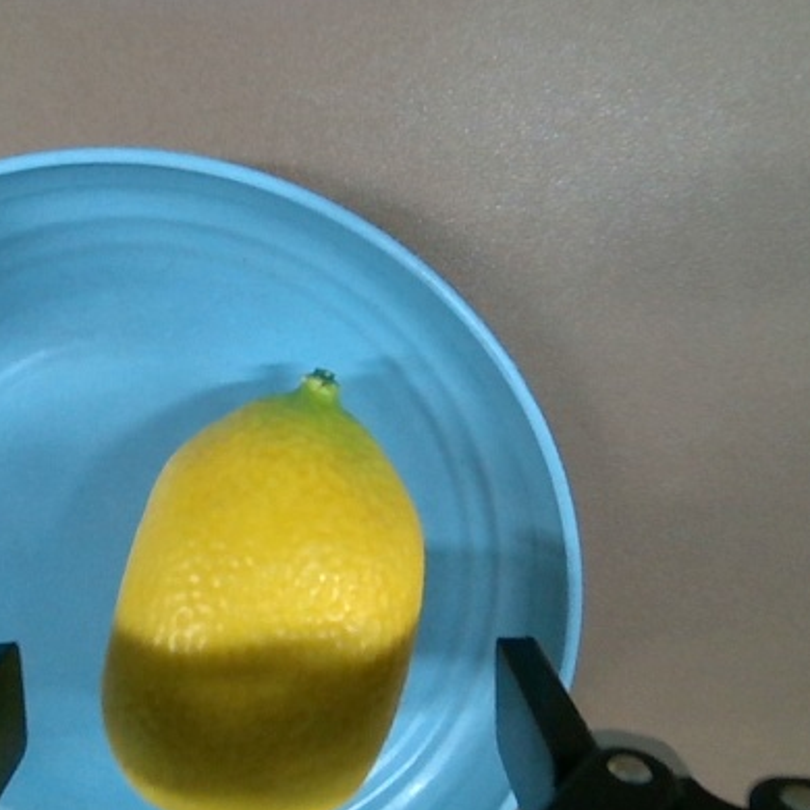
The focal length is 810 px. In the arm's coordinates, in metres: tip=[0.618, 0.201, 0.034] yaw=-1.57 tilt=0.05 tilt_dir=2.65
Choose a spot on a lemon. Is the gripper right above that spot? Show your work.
Lemon: at (275, 574)
Going straight down, the gripper lands at: (261, 651)
Error right in the image ≈ 0.005 m
Error up in the image ≈ 0.026 m
Image right, in the arm's axes = (cos(yaw), sin(yaw)) = (cos(-1.57), sin(-1.57)) = (0.001, -1.000)
Image up, in the arm's axes = (-sin(yaw), cos(yaw)) = (1.000, 0.001)
Move = error right × image right + error up × image up = 0.005 × (0.001, -1.000) + 0.026 × (1.000, 0.001) = (0.026, -0.005) m
New position = tip + move = (0.618, 0.201) + (0.026, -0.005) = (0.644, 0.196) m
Length of the move = √(0.026² + (-0.005)²) = 0.026 m
Lined up (within 0.02 m)? 0.026 ≥ 0.02, so no
